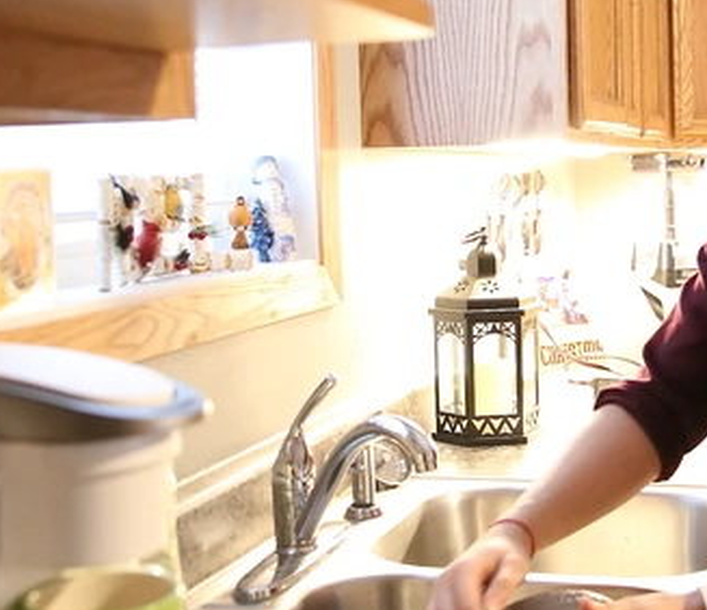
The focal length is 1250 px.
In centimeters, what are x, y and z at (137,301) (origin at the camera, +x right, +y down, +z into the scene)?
(-22, 0, 132)

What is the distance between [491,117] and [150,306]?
72 cm

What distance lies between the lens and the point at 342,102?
1806 millimetres

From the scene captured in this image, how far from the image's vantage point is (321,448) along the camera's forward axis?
1725 mm

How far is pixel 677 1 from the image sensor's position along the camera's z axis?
8.85 ft

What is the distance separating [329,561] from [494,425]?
64cm

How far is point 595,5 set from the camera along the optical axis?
1934 millimetres

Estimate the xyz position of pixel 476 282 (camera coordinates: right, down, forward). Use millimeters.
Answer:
(196, -36, 1977)

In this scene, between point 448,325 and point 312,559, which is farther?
point 448,325

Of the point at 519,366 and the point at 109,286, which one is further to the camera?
the point at 519,366

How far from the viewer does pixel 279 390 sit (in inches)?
64.8

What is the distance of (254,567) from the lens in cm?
138

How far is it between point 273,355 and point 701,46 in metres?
1.57

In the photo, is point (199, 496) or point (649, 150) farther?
point (649, 150)

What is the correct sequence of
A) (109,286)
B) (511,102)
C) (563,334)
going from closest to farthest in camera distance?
(109,286) → (511,102) → (563,334)

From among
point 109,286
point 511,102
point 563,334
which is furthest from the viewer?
point 563,334

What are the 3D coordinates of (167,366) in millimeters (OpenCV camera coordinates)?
(-197, 65, 1382)

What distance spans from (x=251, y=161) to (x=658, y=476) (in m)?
0.71

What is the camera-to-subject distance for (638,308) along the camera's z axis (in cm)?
338

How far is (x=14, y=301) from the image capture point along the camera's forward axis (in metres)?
1.15

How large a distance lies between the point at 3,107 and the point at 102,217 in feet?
2.35

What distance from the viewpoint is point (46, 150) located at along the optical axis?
4.51 feet

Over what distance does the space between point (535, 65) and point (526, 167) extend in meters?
1.02
